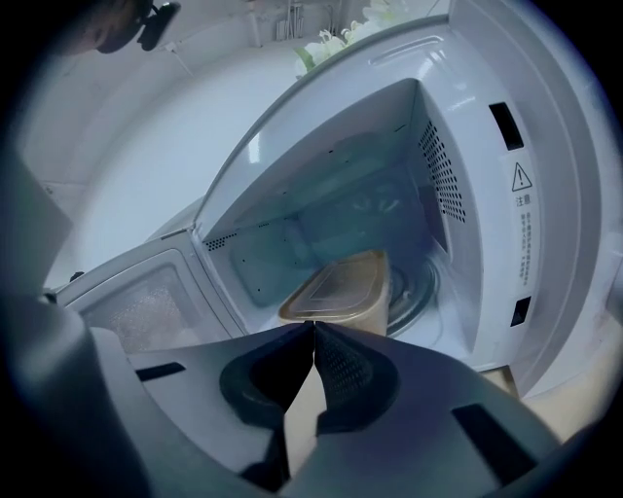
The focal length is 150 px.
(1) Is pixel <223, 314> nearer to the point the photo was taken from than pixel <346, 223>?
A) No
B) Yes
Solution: B)
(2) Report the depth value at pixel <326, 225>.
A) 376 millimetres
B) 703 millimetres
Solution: A)
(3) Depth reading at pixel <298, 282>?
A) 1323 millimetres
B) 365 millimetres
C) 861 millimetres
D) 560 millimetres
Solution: B)
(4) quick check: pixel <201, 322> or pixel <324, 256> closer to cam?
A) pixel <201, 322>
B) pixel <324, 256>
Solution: A)
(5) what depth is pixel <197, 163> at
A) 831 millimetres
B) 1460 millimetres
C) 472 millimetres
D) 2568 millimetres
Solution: A)
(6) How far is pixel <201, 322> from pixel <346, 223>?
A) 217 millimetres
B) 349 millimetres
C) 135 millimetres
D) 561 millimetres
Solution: B)
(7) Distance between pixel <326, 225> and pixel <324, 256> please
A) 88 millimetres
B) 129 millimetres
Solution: A)
